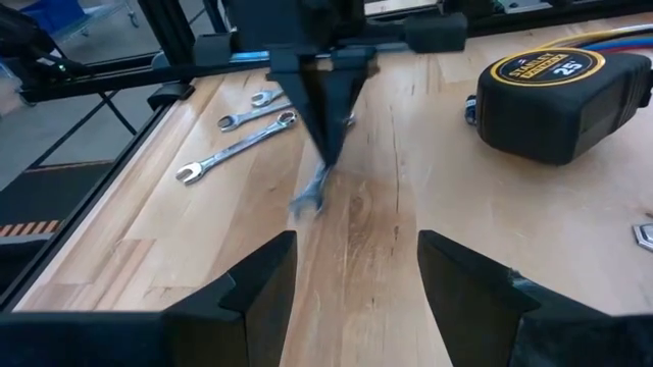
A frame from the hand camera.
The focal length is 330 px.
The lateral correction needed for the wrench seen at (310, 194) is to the left.
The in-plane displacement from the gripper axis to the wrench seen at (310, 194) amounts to 0.9 in to the left and 1.5 in down.
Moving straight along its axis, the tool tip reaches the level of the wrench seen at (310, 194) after 5.2 in.
